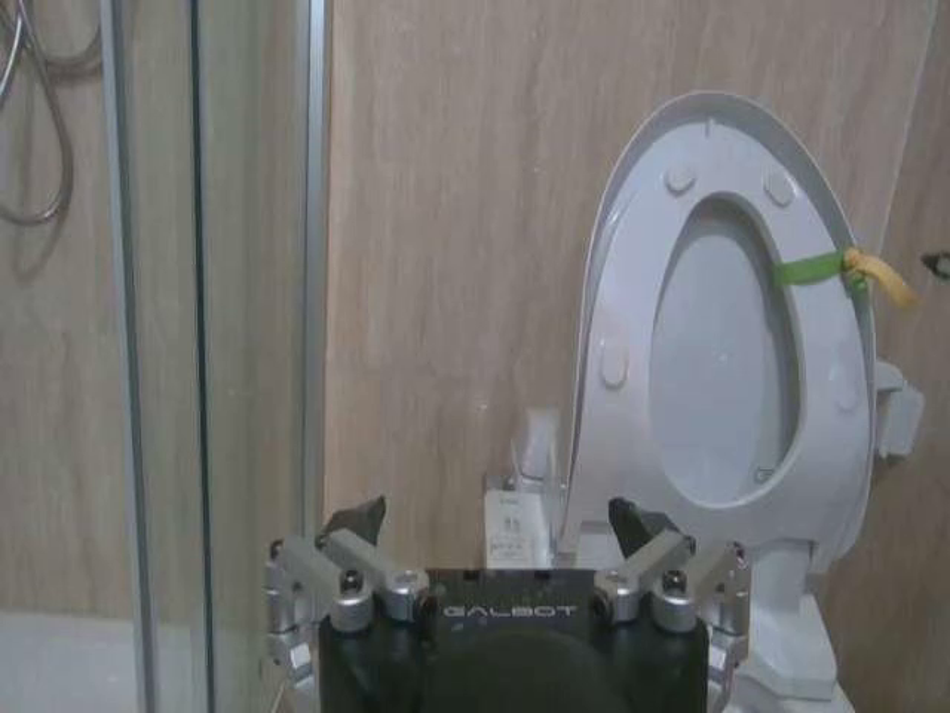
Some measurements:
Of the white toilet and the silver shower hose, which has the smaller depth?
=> Closer: the white toilet
